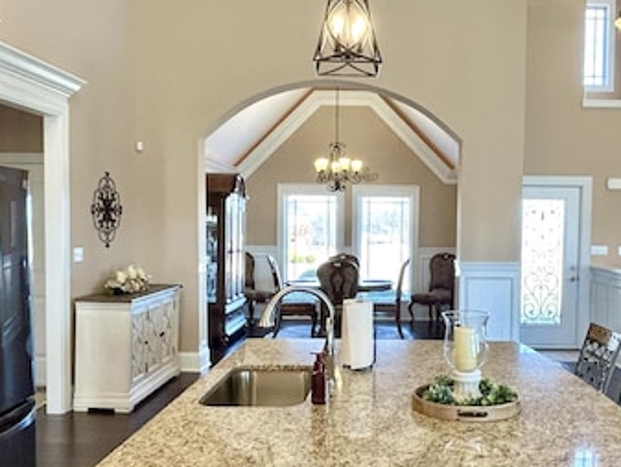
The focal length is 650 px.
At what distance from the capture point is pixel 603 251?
7.06 m

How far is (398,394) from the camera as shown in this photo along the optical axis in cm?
205

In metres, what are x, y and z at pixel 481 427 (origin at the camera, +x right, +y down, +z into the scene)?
(0.46, 0.52, 1.70)

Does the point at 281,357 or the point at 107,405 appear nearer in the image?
the point at 281,357

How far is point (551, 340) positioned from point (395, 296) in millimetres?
2473

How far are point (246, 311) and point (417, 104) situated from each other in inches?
174

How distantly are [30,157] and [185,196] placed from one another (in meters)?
1.30

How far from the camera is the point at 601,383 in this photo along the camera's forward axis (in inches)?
103

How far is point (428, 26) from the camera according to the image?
5.90 meters

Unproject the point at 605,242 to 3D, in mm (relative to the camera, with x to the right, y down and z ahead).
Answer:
(3368, 103, 7062)

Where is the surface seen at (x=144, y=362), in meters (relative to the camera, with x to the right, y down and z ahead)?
(-1.30, 1.04, 5.37)

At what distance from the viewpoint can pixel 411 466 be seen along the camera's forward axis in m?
1.42

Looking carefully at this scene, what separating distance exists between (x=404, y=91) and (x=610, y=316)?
10.7 ft

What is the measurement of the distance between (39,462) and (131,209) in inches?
100

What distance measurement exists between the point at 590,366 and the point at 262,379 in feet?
4.62

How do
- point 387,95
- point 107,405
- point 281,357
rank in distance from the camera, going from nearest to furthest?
point 281,357 → point 107,405 → point 387,95

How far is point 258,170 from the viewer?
10.5m

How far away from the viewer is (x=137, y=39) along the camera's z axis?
6.22 m

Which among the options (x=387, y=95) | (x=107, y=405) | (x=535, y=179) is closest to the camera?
(x=107, y=405)

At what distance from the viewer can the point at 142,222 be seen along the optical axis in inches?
245

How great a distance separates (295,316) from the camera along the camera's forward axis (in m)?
9.60

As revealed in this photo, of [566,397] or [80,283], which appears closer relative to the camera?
[566,397]

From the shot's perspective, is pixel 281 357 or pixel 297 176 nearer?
pixel 281 357
